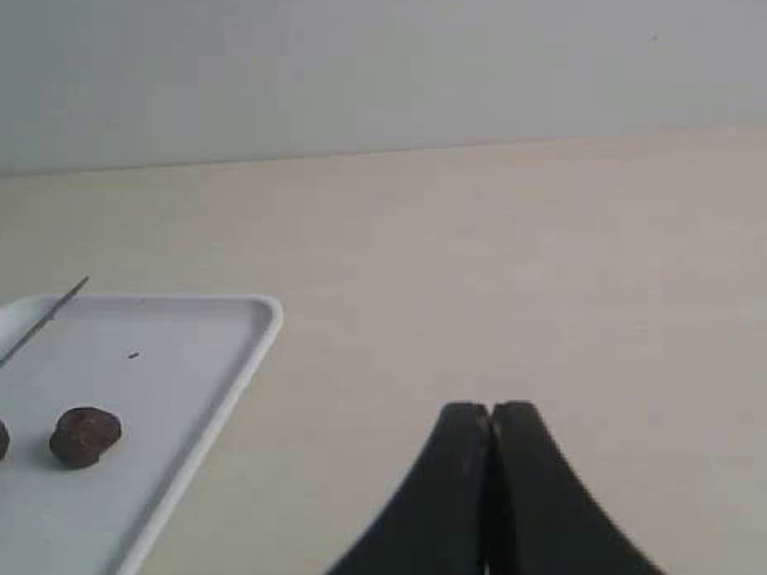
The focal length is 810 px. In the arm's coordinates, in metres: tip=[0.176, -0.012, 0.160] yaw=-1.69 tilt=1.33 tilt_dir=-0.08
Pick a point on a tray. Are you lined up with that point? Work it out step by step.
Tray: at (61, 544)
Going straight down, the gripper lands: below the image
Gap right in the image ≈ -0.205 m
Gap up in the image ≈ 0.139 m
Image right, in the arm's axes = (cos(yaw), sin(yaw)) = (cos(-1.69), sin(-1.69)) = (-0.119, -0.993)
Image up, in the arm's axes = (-sin(yaw), cos(yaw)) = (0.993, -0.119)
Move = gap right × image right + gap up × image up = -0.205 × (-0.119, -0.993) + 0.139 × (0.993, -0.119) = (0.162, 0.187) m
New position = tip + move = (0.176, -0.012) + (0.162, 0.187) = (0.338, 0.175) m
Length of the move = √(0.162² + 0.187²) = 0.247 m
Lined up (within 0.02 m)? 0.247 ≥ 0.02, so no
